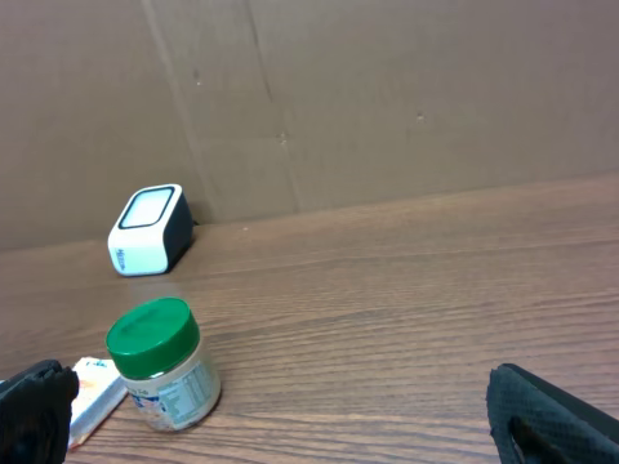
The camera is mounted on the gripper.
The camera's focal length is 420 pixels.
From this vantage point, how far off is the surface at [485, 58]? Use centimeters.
approx. 52.3 cm
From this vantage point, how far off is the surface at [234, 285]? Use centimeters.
approx. 50.3 cm
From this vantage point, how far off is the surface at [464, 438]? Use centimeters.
approx. 27.2 cm
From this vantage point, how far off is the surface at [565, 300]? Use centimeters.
approx. 36.5 cm
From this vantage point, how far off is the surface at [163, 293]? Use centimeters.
approx. 52.0 cm
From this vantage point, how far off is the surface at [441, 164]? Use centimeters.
approx. 59.3 cm
